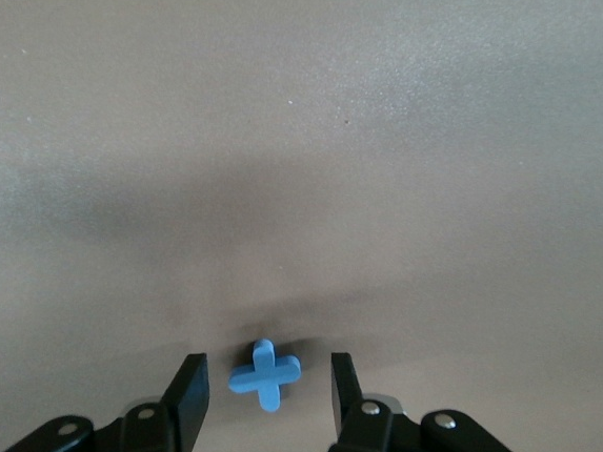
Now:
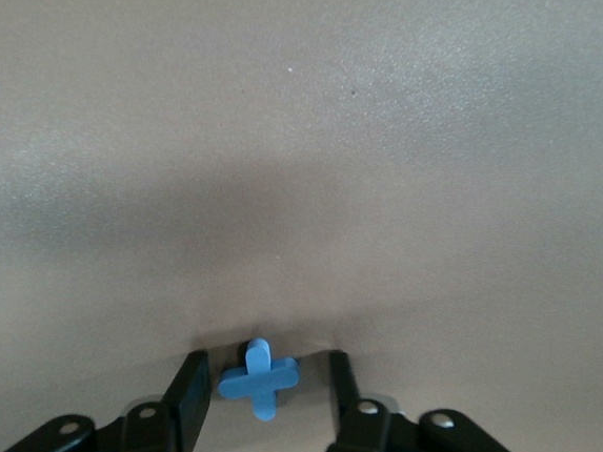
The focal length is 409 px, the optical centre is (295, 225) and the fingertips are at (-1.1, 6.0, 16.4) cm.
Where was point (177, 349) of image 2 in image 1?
[179, 336]
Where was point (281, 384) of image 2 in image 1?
[285, 379]
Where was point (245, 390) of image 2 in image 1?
[252, 385]
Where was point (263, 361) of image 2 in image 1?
[268, 359]
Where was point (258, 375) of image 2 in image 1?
[263, 372]
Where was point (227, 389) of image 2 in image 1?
[235, 384]
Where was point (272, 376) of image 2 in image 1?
[276, 373]
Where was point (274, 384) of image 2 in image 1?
[278, 379]
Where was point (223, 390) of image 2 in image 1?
[231, 385]
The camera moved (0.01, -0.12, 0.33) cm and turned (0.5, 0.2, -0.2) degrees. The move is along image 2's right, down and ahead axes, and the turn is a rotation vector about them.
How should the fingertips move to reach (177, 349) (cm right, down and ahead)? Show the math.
Match in image 1: (179, 336)
Lens distortion: small
Corrected for the turn = (179, 336) rotated by (-0.5, -0.2, 0.2) degrees = (177, 340)
Shift in y = 340 - 349 = -9 px, too small to triangulate
Depth ≈ 15.4 cm
Right of the camera = (x - centre x) × depth / focal length = (177 - 295) × 15.4 / 409 = -4.4 cm
Down from the camera = (y - centre y) × depth / focal length = (349 - 225) × 15.4 / 409 = 4.7 cm
From the fingertips = (right, down, depth) - fingertips = (-4.4, 4.7, 15.4) - (-1.1, 6.0, 16.4) = (-3.3, -1.3, -1.0) cm
Between the fingers? maybe
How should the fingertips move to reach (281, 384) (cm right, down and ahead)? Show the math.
Match in image 1: (285, 379)
Lens distortion: small
Corrected for the turn = (285, 379) rotated by (-0.5, -0.2, 0.2) degrees = (283, 383)
Shift in x = 283 - 281 = 2 px, too small to triangulate
Depth ≈ 15.0 cm
Right of the camera = (x - centre x) × depth / focal length = (281 - 295) × 15.0 / 409 = -0.5 cm
Down from the camera = (y - centre y) × depth / focal length = (384 - 225) × 15.0 / 409 = 5.8 cm
From the fingertips = (right, down, depth) - fingertips = (-0.5, 5.8, 15.0) - (-1.1, 6.0, 16.4) = (0.6, -0.2, -1.4) cm
Between the fingers? yes
